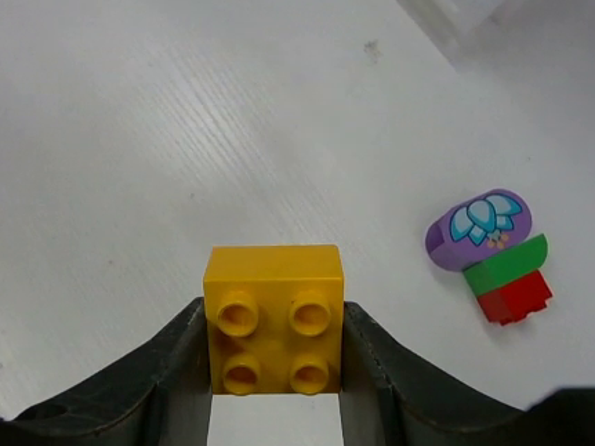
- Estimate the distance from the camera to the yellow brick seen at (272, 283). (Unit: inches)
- Seen from the camera, the yellow brick seen at (272, 283) lies at a depth of 4.7 in.
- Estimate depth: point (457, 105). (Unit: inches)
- Relative to the camera, point (457, 105) sits at a depth of 16.1 in.
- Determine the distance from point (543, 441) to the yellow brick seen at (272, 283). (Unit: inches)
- Taking depth into account, point (543, 441) and the yellow brick seen at (272, 283) are 3.2 in apart.
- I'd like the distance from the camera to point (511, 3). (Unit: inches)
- In camera coordinates, point (511, 3) has a depth of 16.0 in.
